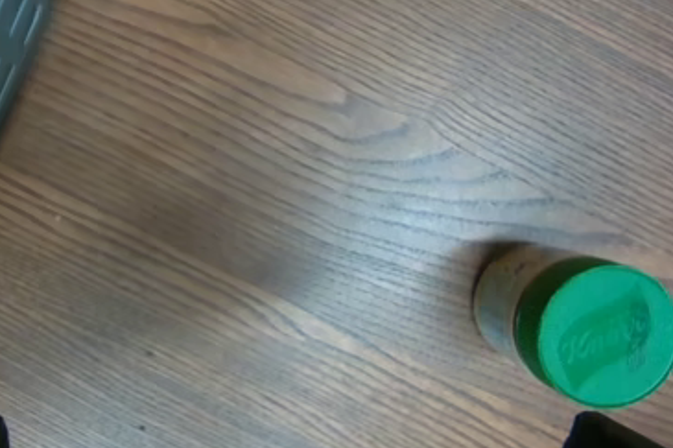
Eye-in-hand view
Going by the picture, should the jar be shifted left or right to make it more off-centre? right
Where would you grab the jar, its left or right side, to pull it out toward the nearest side edge of the image? right
